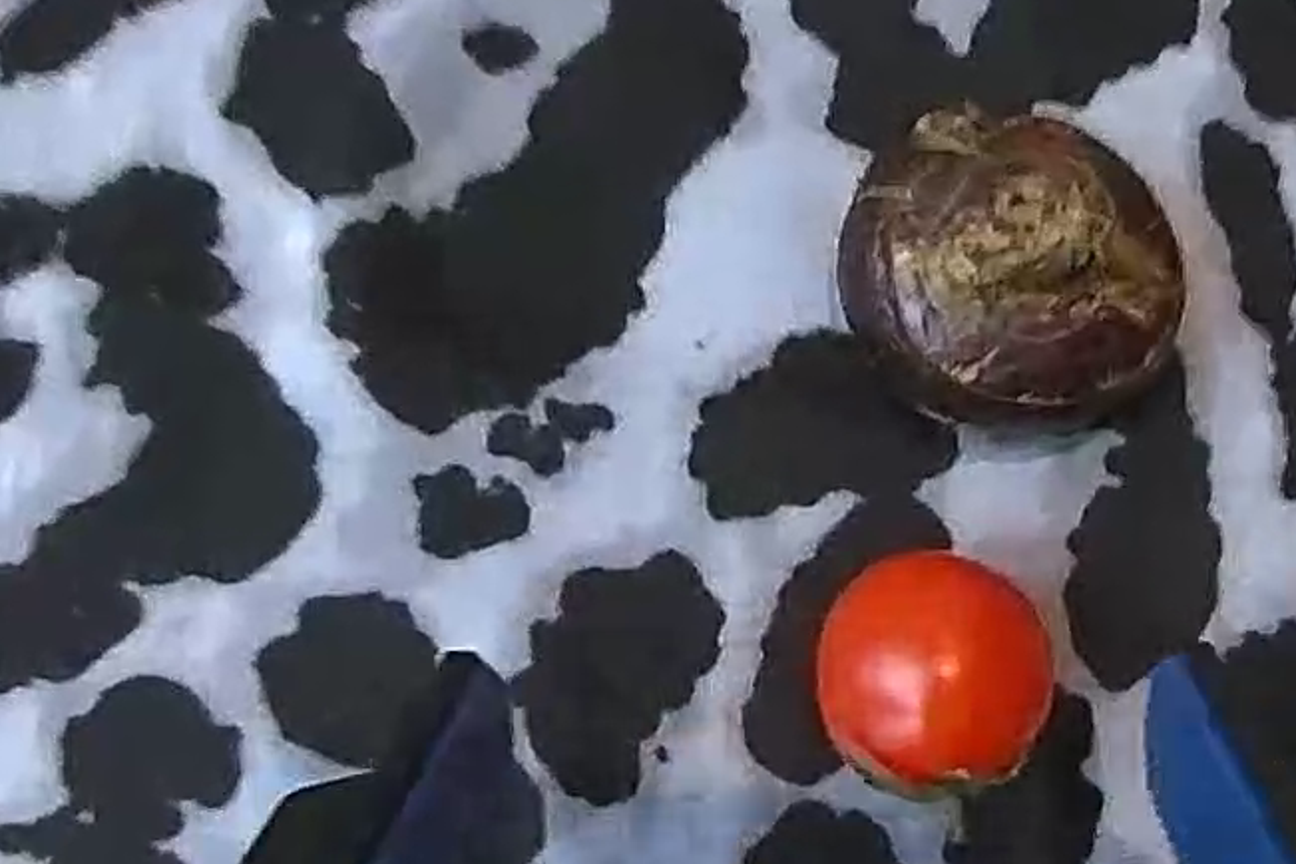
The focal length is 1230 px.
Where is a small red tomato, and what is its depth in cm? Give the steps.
Location: (934, 651)
Edges: (815, 670), (1054, 670)
Size in pixels = 1054 − 815 = 239 px
Real size ≈ 2.6 cm
Distance = focal length × real size ÷ size in pixels = 1230 × 2.6 ÷ 239 = 13.4 cm
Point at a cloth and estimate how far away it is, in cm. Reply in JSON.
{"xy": [94, 102], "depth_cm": 14.0}
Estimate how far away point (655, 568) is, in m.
0.14
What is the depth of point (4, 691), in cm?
12.1
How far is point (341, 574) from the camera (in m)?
0.13
